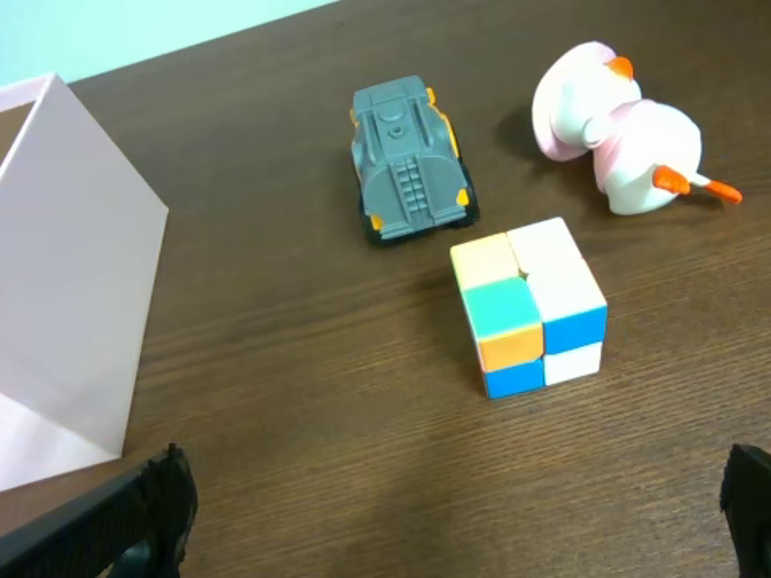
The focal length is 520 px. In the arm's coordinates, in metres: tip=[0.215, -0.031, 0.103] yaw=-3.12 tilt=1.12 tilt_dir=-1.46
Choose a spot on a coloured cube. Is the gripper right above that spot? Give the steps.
Coloured cube: at (529, 305)
Where the gripper would land: below the picture
Error right in the picture ≈ 0.020 m
Error up in the picture ≈ 0.086 m
Picture right, in the arm's axes = (cos(yaw), sin(yaw)) = (cos(-3.12), sin(-3.12)) = (-1.000, -0.022)
Picture up, in the arm's axes = (-sin(yaw), cos(yaw)) = (0.022, -1.000)
Move = error right · picture right + error up · picture up = 0.020 · (-1.000, -0.022) + 0.086 · (0.022, -1.000) = (-0.018, -0.086) m
New position = tip + move = (0.215, -0.031) + (-0.018, -0.086) = (0.197, -0.117) m
Length of the move = √((-0.018)² + (-0.086)²) = 0.088 m
Lined up (within 0.02 m)? 0.088 ≥ 0.02, so no
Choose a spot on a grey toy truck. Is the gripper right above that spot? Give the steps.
Grey toy truck: at (405, 161)
Where the gripper would land: below the picture
Error right in the picture ≈ -0.029 m
Error up in the picture ≈ 0.166 m
Picture right, in the arm's axes = (cos(yaw), sin(yaw)) = (cos(-3.12), sin(-3.12)) = (-1.000, -0.022)
Picture up, in the arm's axes = (-sin(yaw), cos(yaw)) = (0.022, -1.000)
Move = error right · picture right + error up · picture up = -0.029 · (-1.000, -0.022) + 0.166 · (0.022, -1.000) = (0.033, -0.165) m
New position = tip + move = (0.215, -0.031) + (0.033, -0.165) = (0.248, -0.196) m
Length of the move = √(0.033² + (-0.165)²) = 0.168 m
Lined up (within 0.02 m)? 0.168 ≥ 0.02, so no
